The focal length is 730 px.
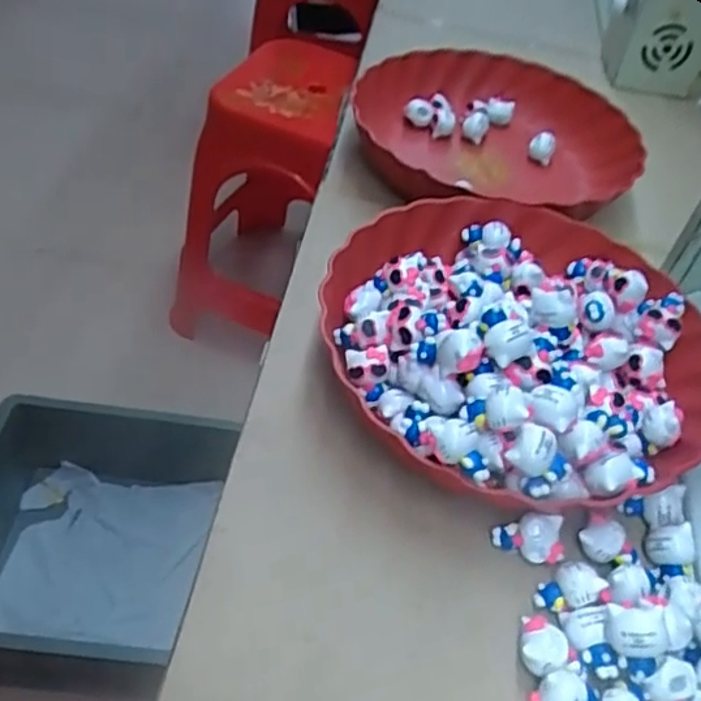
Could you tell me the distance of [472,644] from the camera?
351mm

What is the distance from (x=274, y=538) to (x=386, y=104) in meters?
0.451

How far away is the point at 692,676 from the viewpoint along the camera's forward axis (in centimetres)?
33.9

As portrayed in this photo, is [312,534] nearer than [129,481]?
Yes

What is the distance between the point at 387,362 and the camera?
1.423ft

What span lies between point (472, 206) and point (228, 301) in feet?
3.079

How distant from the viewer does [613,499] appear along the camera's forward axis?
14.62 inches

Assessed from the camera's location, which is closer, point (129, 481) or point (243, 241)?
point (129, 481)

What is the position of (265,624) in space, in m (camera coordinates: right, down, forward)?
(-0.040, 0.129, 0.343)

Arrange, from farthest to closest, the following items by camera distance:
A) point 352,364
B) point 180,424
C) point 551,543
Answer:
point 180,424 > point 352,364 > point 551,543

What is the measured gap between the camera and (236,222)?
155.8cm

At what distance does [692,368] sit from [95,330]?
1.327m

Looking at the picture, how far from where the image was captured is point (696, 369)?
1.502 feet

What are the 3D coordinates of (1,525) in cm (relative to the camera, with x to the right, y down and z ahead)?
(-51.4, 25.9, 107.6)

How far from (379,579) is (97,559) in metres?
0.847

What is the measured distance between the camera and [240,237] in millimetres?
1608

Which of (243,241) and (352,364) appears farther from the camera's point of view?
(243,241)

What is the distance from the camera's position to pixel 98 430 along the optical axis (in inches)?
44.01

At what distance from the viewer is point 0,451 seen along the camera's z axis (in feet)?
3.643

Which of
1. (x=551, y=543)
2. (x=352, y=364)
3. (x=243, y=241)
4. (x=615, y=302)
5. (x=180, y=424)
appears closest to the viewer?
(x=551, y=543)

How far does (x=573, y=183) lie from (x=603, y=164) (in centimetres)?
2.9

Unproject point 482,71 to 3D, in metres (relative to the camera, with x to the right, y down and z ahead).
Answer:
(0.124, -0.262, 0.684)

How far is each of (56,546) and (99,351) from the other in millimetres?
552
